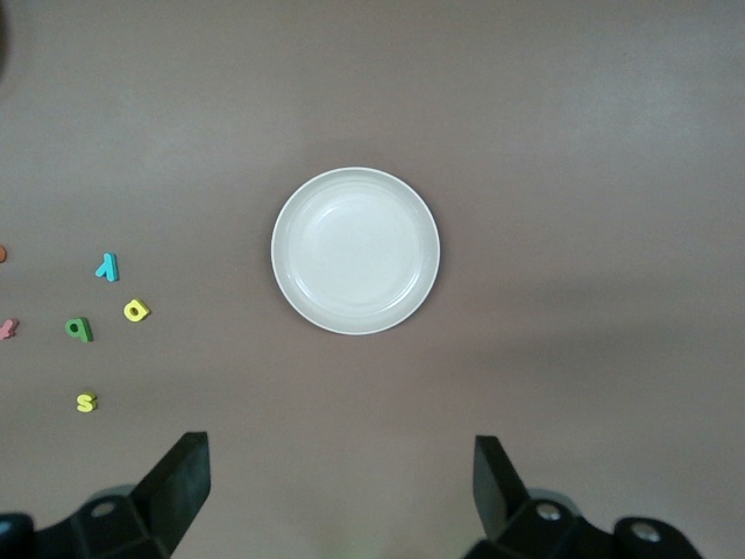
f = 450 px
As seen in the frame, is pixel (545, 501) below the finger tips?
yep
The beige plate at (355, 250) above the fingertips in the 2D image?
yep
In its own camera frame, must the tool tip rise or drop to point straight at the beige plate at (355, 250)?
up
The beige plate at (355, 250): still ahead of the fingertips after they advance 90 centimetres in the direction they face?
nope
